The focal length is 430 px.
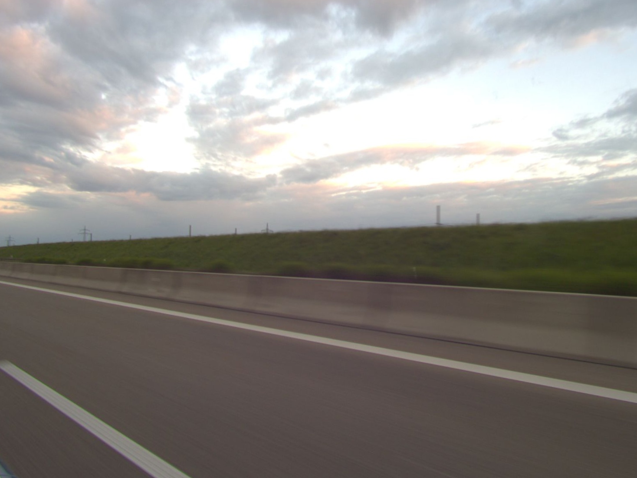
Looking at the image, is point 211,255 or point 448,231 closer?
point 448,231

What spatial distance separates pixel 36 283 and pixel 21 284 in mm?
1193

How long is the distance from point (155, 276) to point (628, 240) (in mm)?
26501

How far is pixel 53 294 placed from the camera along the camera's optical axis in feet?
51.7

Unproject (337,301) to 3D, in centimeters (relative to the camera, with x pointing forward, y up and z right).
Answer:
(829, -117, 37)

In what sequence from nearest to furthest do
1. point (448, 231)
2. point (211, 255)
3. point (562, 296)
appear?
point (562, 296), point (448, 231), point (211, 255)

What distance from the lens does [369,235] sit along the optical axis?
40354 mm

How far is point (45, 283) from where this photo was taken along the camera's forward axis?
1995cm

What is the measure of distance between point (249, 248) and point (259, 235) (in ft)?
12.1

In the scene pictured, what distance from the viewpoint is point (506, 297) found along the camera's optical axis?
20.4ft

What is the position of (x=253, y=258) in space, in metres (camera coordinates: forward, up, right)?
(45.84, -2.06, -6.88)

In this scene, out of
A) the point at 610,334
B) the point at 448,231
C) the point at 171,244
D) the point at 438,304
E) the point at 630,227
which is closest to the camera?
the point at 610,334

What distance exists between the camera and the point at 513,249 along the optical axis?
95.7ft

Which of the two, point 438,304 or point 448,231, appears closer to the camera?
point 438,304

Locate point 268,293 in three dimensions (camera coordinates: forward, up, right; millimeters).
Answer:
(9701, -1180, -1118)

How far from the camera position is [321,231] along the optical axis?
45104 mm

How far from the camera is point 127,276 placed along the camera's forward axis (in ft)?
48.0

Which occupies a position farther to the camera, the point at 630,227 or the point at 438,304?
the point at 630,227

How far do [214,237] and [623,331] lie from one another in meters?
56.9

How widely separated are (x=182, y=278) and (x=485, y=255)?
76.7 feet

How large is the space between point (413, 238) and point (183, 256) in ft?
107

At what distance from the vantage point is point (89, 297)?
14619mm

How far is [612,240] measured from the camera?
85.2ft
